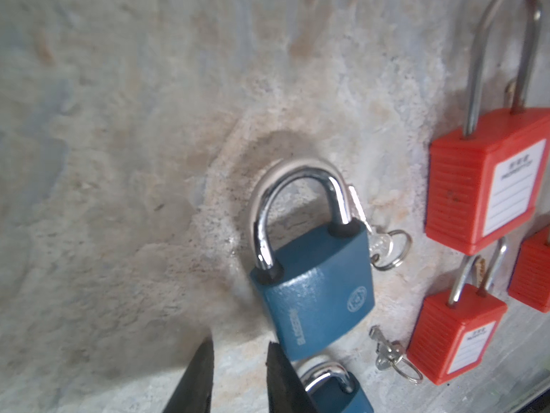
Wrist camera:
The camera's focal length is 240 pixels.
The shackle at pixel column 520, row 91 is the target; the vertical direction the red padlock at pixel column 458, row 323 needs to travel in the image is up.
In image terms, to be aligned with the gripper, the red padlock must travel to the left.
To line up with the shackle, the gripper should sidestep right.
